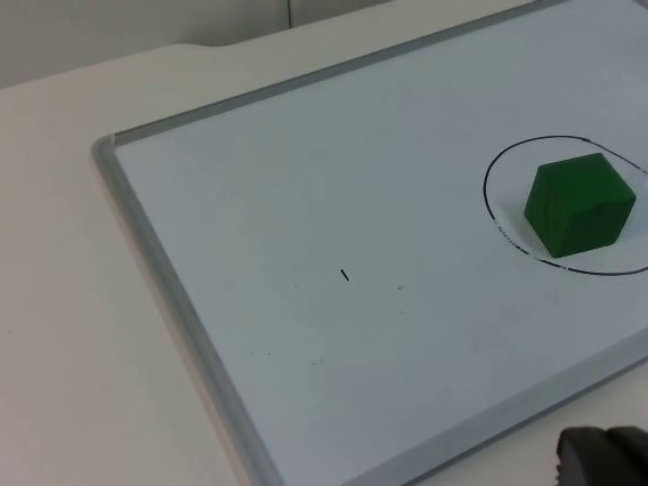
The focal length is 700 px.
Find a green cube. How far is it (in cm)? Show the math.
Pixel: (578, 204)
Edge pixels: (526, 217), (632, 191)
Size in pixels = √((632 - 526)² + (217 - 191)²) = 109 px
True size ≈ 7.5 cm
Depth = focal length · true size / size in pixels = 700 · 7.5 / 109 = 48.2 cm
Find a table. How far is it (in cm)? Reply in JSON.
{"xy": [53, 343], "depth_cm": 47.4}
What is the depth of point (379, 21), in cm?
74.7
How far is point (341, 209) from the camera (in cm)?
55.4
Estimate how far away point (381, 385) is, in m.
0.45
